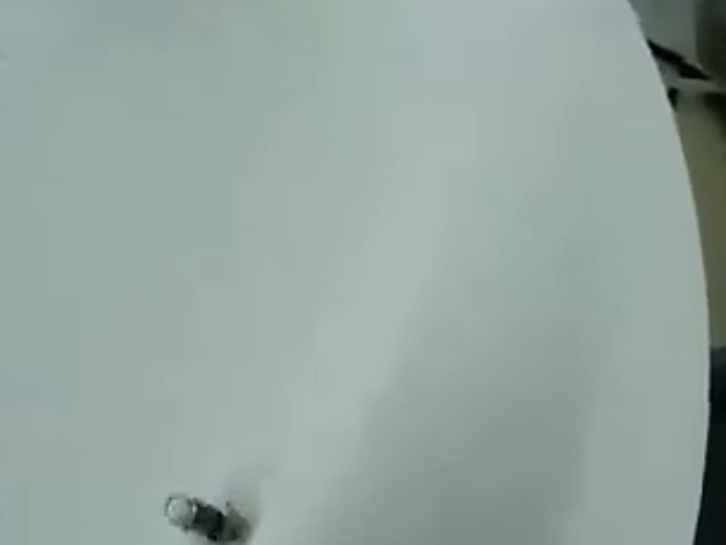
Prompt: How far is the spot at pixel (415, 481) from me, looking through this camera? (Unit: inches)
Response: approximately 7.1 in

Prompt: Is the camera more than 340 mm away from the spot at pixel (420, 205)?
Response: no

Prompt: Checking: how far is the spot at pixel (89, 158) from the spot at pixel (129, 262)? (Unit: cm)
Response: approximately 9.4 cm

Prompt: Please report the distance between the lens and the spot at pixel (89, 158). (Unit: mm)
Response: approximately 269 mm

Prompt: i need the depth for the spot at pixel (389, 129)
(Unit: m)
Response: approximately 0.284 m

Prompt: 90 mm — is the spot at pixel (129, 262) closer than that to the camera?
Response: no

